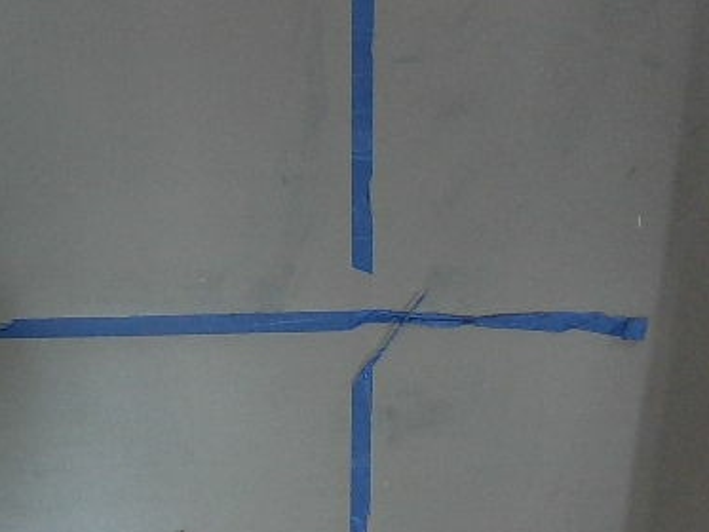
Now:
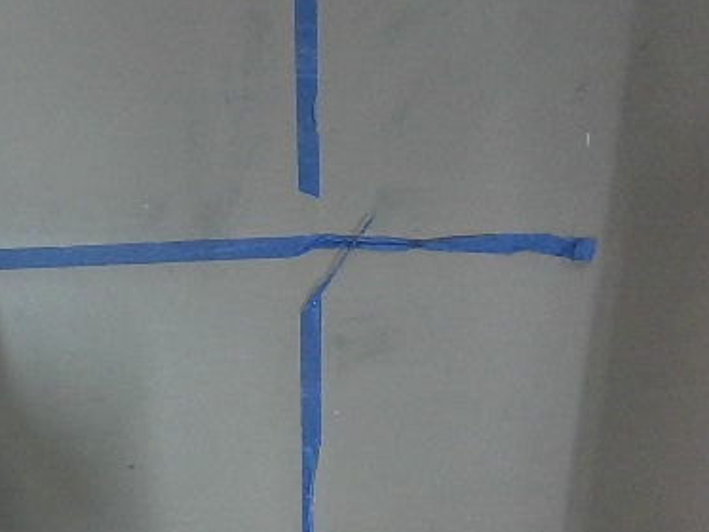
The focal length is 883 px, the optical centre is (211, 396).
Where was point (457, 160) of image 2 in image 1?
[508, 240]
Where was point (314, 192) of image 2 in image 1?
[367, 269]
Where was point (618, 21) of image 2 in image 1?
[669, 108]
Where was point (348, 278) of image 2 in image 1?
[399, 352]
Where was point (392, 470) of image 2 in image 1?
out of view
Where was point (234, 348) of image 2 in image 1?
[286, 418]
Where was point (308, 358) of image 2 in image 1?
[359, 429]
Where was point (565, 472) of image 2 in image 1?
out of view
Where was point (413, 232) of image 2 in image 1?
[464, 309]
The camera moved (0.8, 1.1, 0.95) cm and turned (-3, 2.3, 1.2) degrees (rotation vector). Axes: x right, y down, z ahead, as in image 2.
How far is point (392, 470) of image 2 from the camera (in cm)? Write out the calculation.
In image 1: out of view, so can't triangulate
Depth ≈ 44.7 cm
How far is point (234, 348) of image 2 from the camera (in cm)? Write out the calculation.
In image 1: (286, 418)
Lens distortion: small
Without the rotation = (286, 418) rotated by (3, -2.3, -1.2) degrees = (250, 371)
Parallax in y = 371 − 348 = 23 px
Pixels from centre = 371 − 396 = -25 px
Depth = (focal length × move down − pixels from centre × move ahead) / parallax = (883 × 1.1 − (-25) × 0.95) / 23 = (971.3 − (-23.75)) / 23 = 995.05 / 23 = 43.3 cm
